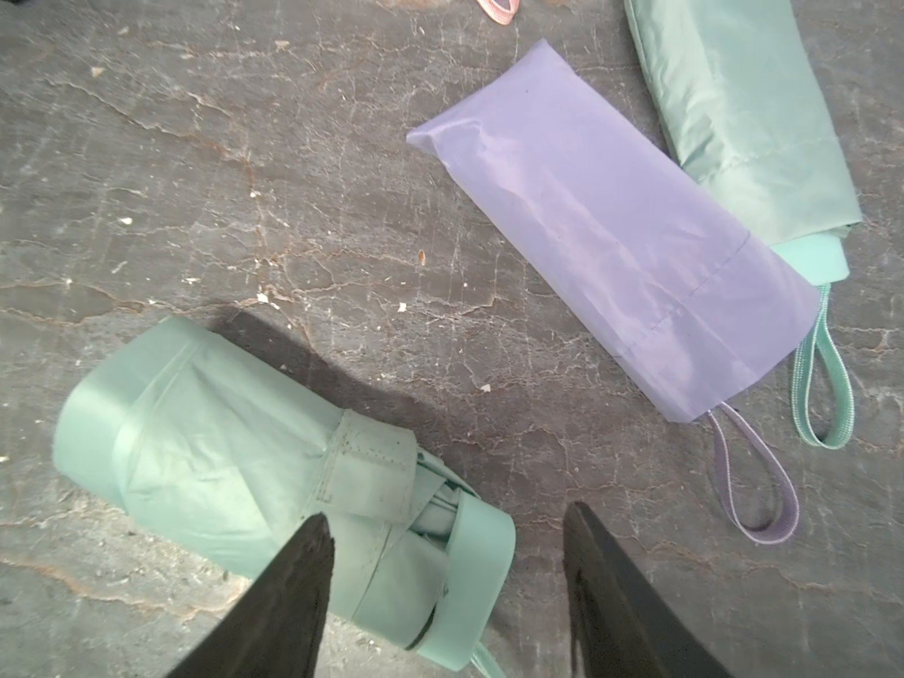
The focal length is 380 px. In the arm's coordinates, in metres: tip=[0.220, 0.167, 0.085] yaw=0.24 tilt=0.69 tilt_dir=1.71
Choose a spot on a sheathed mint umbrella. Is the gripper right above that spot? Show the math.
Sheathed mint umbrella: at (743, 117)
Where the gripper would land: (434, 509)
Offset right in the image ≈ 0.142 m
Offset up in the image ≈ 0.158 m
Image right, in the arm's axes = (cos(yaw), sin(yaw)) = (cos(0.24), sin(0.24)) = (0.971, 0.238)
Image up, in the arm's axes = (-sin(yaw), cos(yaw)) = (-0.238, 0.971)
Move = offset right × image right + offset up × image up = 0.142 × (0.971, 0.238) + 0.158 × (-0.238, 0.971) = (0.100, 0.187) m
Target = tip + move = (0.220, 0.167) + (0.100, 0.187) = (0.320, 0.354) m
Length of the move = √(0.100² + 0.187²) = 0.212 m
Lined up (within 0.02 m)? 0.212 ≥ 0.02, so no
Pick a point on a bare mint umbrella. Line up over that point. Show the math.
Bare mint umbrella: at (214, 459)
Where the gripper would land: (434, 509)
Offset right in the image ≈ -0.071 m
Offset up in the image ≈ 0.016 m
Image right, in the arm's axes = (cos(yaw), sin(yaw)) = (cos(0.24), sin(0.24)) = (0.971, 0.238)
Image up, in the arm's axes = (-sin(yaw), cos(yaw)) = (-0.238, 0.971)
Move = offset right × image right + offset up × image up = -0.071 × (0.971, 0.238) + 0.016 × (-0.238, 0.971) = (-0.073, -0.001) m
Target = tip + move = (0.220, 0.167) + (-0.073, -0.001) = (0.147, 0.166) m
Length of the move = √((-0.073)² + (-0.001)²) = 0.073 m
Lined up to begin with (within 0.02 m)? 0.073 ≥ 0.02, so no
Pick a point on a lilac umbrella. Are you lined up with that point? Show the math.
Lilac umbrella: at (613, 235)
Where the gripper would land: (434, 509)
Offset right in the image ≈ 0.075 m
Offset up in the image ≈ 0.100 m
Image right, in the arm's axes = (cos(yaw), sin(yaw)) = (cos(0.24), sin(0.24)) = (0.971, 0.238)
Image up, in the arm's axes = (-sin(yaw), cos(yaw)) = (-0.238, 0.971)
Move = offset right × image right + offset up × image up = 0.075 × (0.971, 0.238) + 0.100 × (-0.238, 0.971) = (0.049, 0.115) m
Target = tip + move = (0.220, 0.167) + (0.049, 0.115) = (0.269, 0.282) m
Length of the move = √(0.049² + 0.115²) = 0.125 m
Lined up (within 0.02 m)? 0.125 ≥ 0.02, so no
